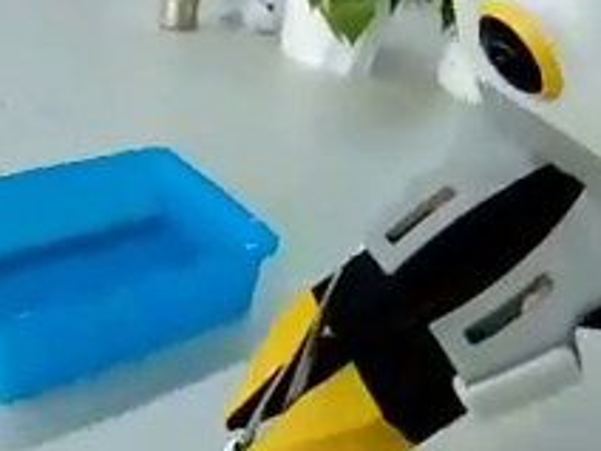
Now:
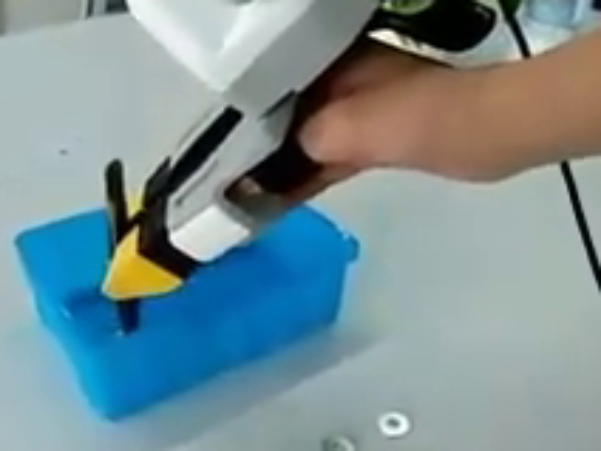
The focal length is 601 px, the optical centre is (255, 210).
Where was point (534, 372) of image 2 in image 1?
hidden
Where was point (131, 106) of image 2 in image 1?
[56, 74]
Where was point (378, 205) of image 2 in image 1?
[291, 198]
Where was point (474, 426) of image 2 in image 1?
hidden
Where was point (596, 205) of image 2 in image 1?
hidden
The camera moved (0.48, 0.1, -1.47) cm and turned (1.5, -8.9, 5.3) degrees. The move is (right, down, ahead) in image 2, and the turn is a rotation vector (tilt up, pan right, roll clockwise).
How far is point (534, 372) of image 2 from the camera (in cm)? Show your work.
Match in image 1: hidden, so can't triangulate
Depth ~ 31.6 cm
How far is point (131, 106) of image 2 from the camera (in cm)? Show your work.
Match in image 1: (56, 74)
Lens distortion: too large to triangulate
Depth ~ 66.3 cm
